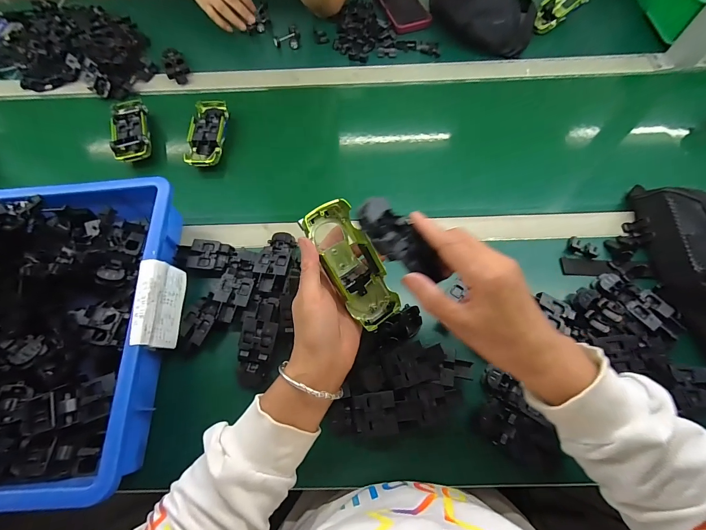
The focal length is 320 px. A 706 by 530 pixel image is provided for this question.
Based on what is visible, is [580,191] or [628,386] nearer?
[628,386]

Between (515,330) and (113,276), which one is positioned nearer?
(515,330)

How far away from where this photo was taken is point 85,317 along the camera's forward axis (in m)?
0.392

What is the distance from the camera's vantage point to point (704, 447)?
0.227m

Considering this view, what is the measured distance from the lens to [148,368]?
1.215ft

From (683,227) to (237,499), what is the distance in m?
0.599

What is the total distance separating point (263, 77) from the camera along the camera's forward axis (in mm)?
618

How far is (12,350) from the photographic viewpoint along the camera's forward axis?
1.181 ft

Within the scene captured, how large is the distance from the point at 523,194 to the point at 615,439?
95.2 centimetres

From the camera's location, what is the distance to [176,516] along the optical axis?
0.842ft

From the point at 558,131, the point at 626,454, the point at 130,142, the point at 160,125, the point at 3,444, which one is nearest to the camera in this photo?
the point at 626,454

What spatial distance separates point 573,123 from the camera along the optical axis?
0.835 m

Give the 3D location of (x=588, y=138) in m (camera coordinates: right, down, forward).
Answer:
(0.602, -0.323, 0.814)

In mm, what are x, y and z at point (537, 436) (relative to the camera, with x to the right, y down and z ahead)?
(196, 182, 338)

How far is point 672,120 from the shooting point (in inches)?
26.59

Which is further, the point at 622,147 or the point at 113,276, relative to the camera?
the point at 622,147

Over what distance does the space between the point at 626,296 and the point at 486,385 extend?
21.6 centimetres

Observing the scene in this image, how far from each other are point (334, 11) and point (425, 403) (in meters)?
0.779

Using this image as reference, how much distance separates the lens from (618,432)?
0.745 feet

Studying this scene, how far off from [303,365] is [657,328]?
0.422 m

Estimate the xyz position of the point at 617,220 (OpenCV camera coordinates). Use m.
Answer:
(0.388, -0.066, 0.467)

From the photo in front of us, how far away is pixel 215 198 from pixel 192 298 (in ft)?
1.266

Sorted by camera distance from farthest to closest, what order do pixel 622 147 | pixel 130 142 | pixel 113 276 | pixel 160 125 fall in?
pixel 622 147 > pixel 160 125 > pixel 130 142 > pixel 113 276
